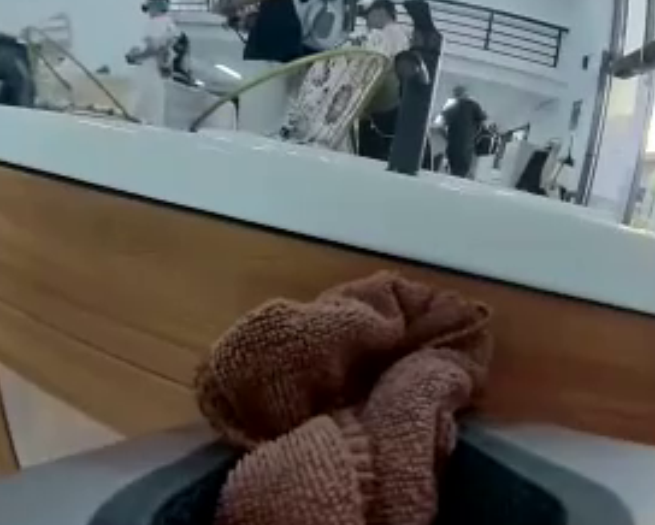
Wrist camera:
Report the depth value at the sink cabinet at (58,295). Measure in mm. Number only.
136
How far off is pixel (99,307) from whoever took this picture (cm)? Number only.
13.2
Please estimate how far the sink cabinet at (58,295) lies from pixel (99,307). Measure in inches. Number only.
1.0
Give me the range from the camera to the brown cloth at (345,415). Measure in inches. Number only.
3.4
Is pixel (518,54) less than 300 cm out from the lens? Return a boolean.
False
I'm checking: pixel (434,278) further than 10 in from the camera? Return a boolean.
False
